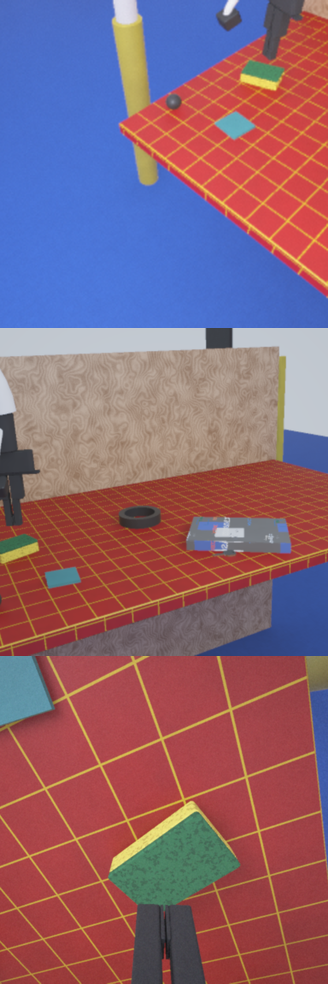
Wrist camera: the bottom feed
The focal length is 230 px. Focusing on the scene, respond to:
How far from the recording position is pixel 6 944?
0.238 meters

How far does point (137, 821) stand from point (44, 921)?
153 mm

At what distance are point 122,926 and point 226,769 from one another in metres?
0.184

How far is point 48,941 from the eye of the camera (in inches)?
9.35

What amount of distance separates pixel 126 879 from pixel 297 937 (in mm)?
196

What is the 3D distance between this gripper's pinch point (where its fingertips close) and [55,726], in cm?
14.3

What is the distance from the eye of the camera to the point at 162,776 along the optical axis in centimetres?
16.8

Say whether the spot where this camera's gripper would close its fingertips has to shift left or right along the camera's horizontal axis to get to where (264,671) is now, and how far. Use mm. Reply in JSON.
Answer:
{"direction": "right", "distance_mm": 62}

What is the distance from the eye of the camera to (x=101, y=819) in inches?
7.09

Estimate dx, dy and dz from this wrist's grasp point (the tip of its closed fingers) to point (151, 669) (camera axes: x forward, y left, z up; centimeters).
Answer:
(0.4, 0.8, 15.0)

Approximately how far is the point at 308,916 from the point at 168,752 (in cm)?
21.0

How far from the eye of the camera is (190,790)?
174 mm

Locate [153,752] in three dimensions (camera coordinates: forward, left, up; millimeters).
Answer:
(160, 8, 48)

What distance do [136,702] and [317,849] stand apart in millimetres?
186

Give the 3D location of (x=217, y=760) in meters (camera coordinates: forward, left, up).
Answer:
(0.165, -0.038, 0.043)

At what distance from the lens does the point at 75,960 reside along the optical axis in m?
0.252

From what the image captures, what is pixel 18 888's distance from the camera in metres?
0.206

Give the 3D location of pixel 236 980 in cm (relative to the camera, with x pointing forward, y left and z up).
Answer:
(27.4, -8.5, -19.0)

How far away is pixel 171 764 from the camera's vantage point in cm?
16.5

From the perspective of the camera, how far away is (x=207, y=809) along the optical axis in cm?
18.1

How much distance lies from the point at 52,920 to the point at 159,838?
0.159 meters
